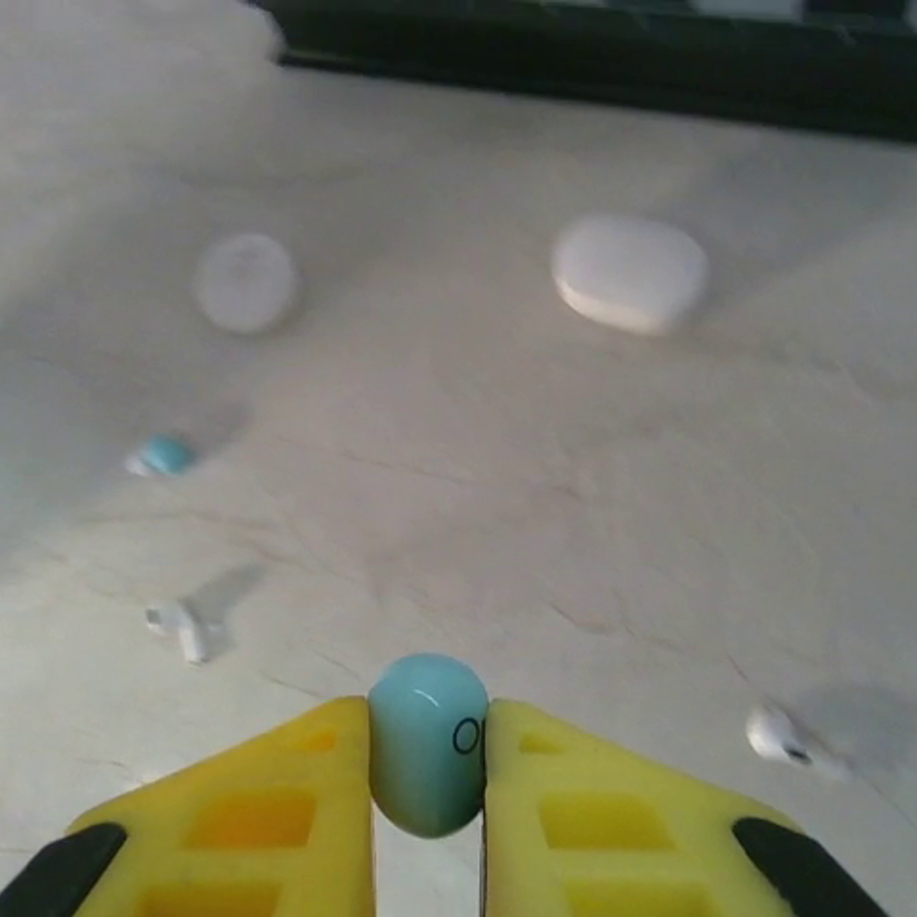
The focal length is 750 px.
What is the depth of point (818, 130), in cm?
31.9
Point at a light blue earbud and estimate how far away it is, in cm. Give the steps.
Location: (425, 767)
Opposite edges: (428, 654), (428, 837)
Size in the image = 837 - 654 = 183 px
Physical size ≈ 2.0 cm
Distance = focal length × physical size / size in the image = 750 × 2.0 / 183 = 8.2 cm
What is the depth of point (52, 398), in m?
0.38
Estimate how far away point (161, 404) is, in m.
0.36
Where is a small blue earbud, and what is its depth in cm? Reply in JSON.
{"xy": [161, 457], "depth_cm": 34.1}
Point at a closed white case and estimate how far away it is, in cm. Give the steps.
Location: (629, 268)
Opposite edges: (552, 261), (705, 287)
Size in the image = √((705 - 552)² + (287 - 261)²) = 155 px
Physical size ≈ 6.0 cm
Distance = focal length × physical size / size in the image = 750 × 6.0 / 155 = 29.0 cm
